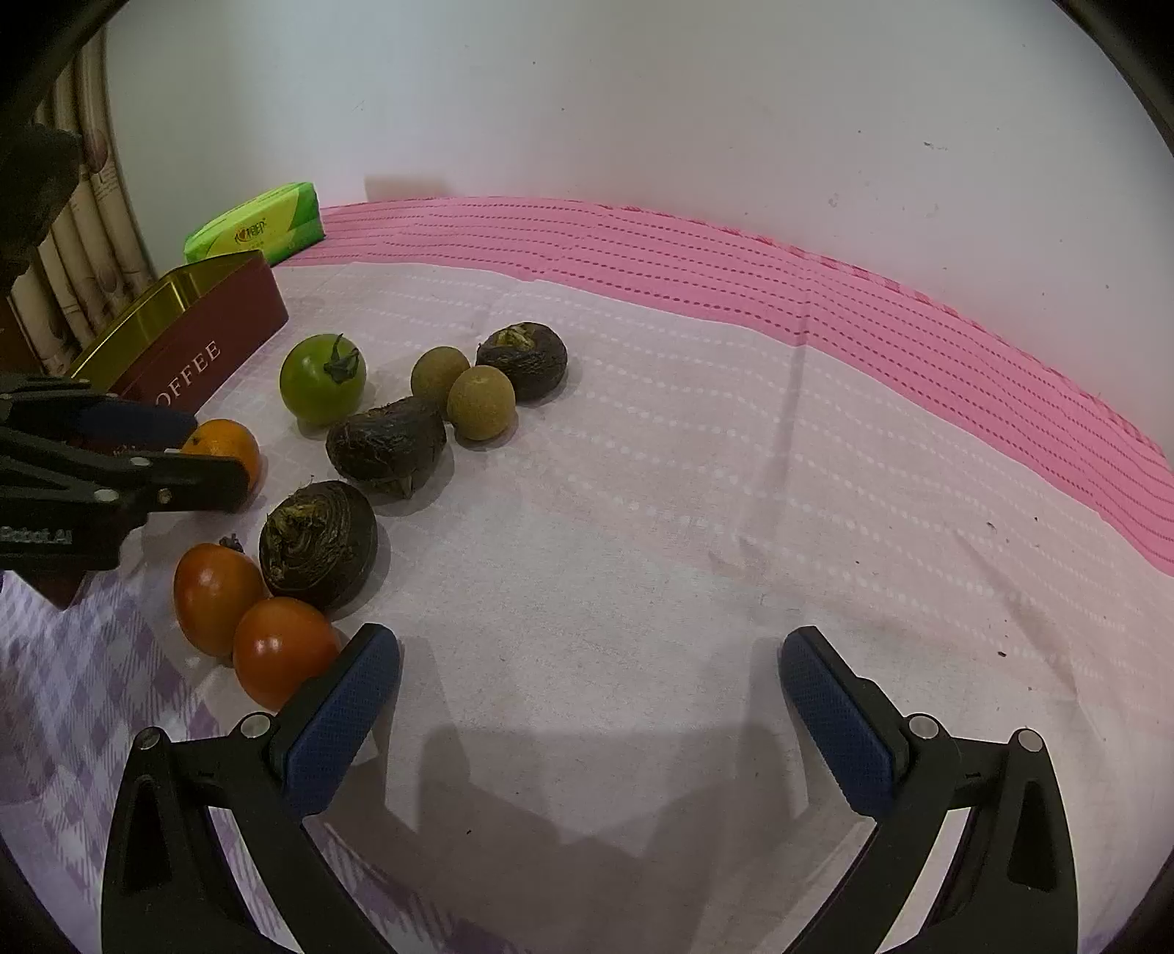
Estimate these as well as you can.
> Compared with panning right, does panning the camera left carry more or less chance of the green tomato at (323, 372) blocking the middle of the view?
more
> Which side should I shove the green tomato at (323, 372) from, left or right, so it slides out of the frame across the closer side edge?
right
